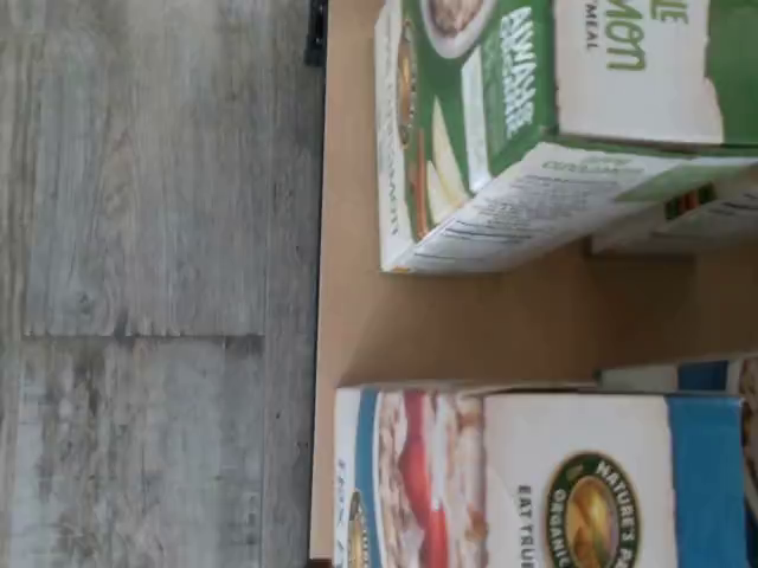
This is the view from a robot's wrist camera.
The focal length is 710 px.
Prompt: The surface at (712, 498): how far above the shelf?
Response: 200 millimeters

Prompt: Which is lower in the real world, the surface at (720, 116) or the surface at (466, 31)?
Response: The surface at (466, 31)

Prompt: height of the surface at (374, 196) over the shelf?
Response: 0 millimeters

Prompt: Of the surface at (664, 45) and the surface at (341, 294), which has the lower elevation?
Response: The surface at (341, 294)

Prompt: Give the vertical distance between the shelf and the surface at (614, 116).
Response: 202 millimeters

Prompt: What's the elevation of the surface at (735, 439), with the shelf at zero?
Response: 199 millimeters

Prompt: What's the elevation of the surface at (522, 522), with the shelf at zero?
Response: 202 millimeters

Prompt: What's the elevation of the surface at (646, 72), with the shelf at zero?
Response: 202 millimeters

